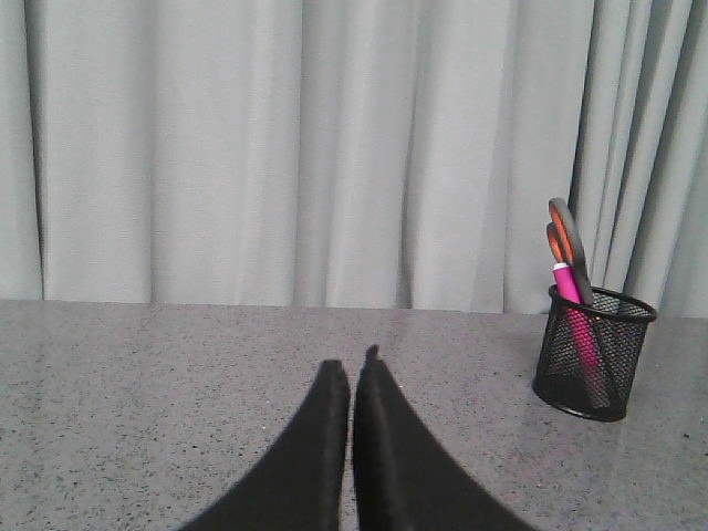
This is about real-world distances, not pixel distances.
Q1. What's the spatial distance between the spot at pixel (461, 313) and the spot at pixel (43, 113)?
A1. Roughly 50.7 centimetres in a straight line.

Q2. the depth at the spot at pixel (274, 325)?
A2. I'd estimate 57.9 centimetres.

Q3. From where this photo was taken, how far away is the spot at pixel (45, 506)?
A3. 29.8 centimetres from the camera.

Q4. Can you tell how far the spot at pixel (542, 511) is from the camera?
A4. Roughly 34.3 centimetres.

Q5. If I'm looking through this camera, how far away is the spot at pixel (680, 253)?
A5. It's roughly 80.7 centimetres from the lens.

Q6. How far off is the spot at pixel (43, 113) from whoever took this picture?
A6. The camera is 51.8 centimetres from the spot at pixel (43, 113).

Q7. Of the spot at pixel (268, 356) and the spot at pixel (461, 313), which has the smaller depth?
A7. I'd say the spot at pixel (268, 356).

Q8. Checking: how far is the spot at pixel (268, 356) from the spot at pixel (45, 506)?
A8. Straight line: 22.9 centimetres.

